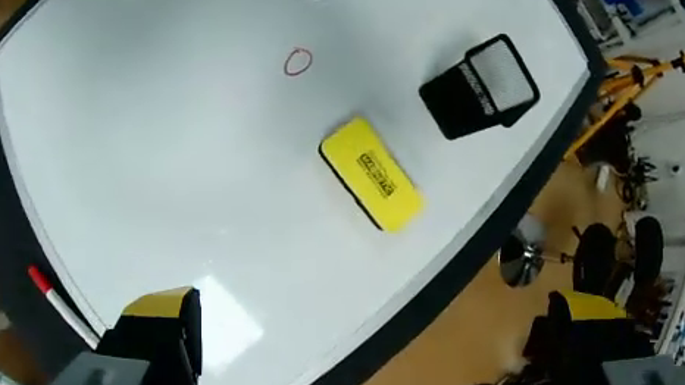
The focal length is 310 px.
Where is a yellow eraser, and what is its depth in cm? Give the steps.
Pixel: (353, 150)
Opposite edges: (338, 130), (406, 220)
Apparent size = √((406 − 338)² + (220 − 130)²) = 113 px
Actual size ≈ 10.7 cm
Distance from the camera = focal length × actual size / apparent size = 310 × 10.7 / 113 = 29.4 cm
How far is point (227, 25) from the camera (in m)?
0.277
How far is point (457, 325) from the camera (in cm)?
122.6
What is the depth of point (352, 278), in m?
0.295
